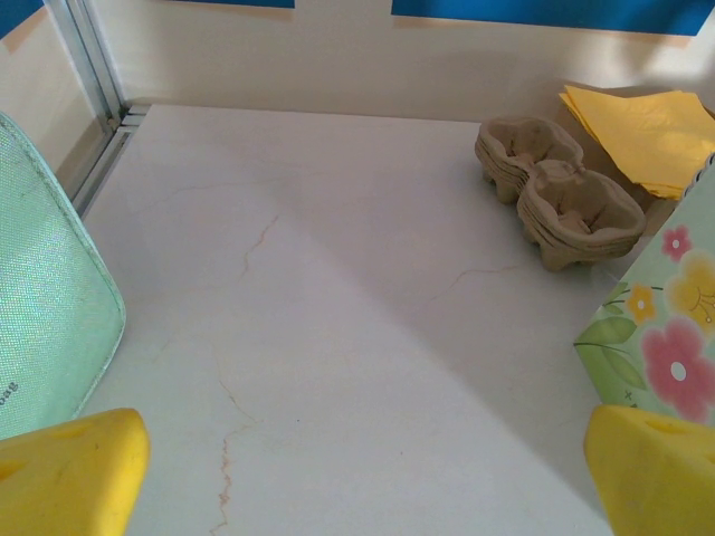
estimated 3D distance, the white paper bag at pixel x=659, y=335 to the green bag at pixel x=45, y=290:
40.2 cm
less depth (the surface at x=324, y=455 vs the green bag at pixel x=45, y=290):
the green bag at pixel x=45, y=290
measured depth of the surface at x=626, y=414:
8.3 cm
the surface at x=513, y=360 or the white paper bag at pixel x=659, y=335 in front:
the white paper bag at pixel x=659, y=335
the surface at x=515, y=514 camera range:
30.6 cm
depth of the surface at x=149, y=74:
61.1 cm
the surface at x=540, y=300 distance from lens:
43.3 cm
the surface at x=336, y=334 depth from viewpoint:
39.4 cm
